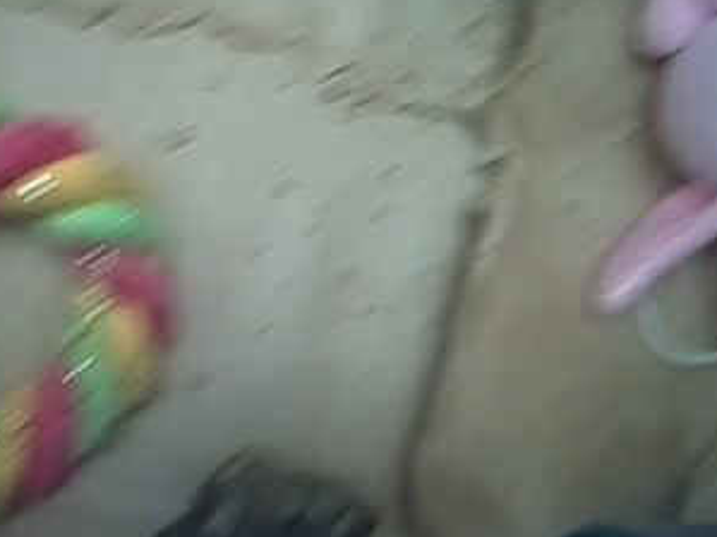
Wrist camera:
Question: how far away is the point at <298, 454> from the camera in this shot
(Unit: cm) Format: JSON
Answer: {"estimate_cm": 16.1}

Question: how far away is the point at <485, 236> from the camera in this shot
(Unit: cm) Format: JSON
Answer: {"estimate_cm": 15.7}

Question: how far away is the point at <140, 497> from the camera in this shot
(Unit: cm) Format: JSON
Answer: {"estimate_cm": 15.3}

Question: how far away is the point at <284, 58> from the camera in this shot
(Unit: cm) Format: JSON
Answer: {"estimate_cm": 16.2}

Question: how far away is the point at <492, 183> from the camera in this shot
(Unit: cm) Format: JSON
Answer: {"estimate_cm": 16.9}

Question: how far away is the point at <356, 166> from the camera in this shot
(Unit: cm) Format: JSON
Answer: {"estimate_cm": 16.6}

